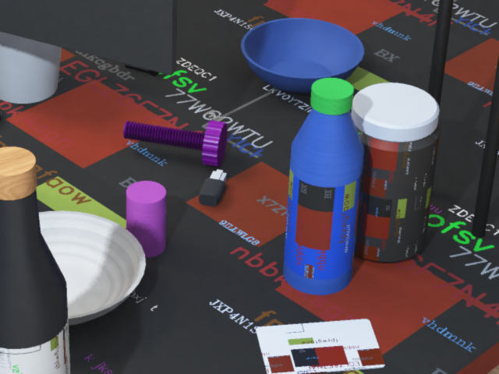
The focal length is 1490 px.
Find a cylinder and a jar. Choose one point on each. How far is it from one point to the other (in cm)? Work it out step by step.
Cylinder: pixel (147, 216), depth ≈ 114.3 cm
Jar: pixel (394, 170), depth ≈ 111.4 cm
Gap across the image ≈ 19.0 cm
Depth gap = 114.3 - 111.4 = 2.9 cm
Total distance = √(gap across the image² + depth gap²) = √(19.0² + 2.9²) = 19.2 cm
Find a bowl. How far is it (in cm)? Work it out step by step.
Location: (301, 52)
Edges: (244, 56), (362, 56)
Size in the image = 362 - 244 = 118 px
True size ≈ 11.0 cm
Distance = focal length · true size / size in the image = 1490 · 11.0 / 118 = 138.9 cm
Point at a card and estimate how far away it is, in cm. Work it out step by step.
Location: (320, 347)
Edges: (261, 351), (376, 343)
Size in the image = √((376 - 261)² + (351 - 343)²) = 115 px
True size ≈ 8.5 cm
Distance = focal length · true size / size in the image = 1490 · 8.5 / 115 = 110.1 cm
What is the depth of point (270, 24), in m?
1.419
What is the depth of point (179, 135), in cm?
126.8
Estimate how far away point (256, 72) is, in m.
1.363
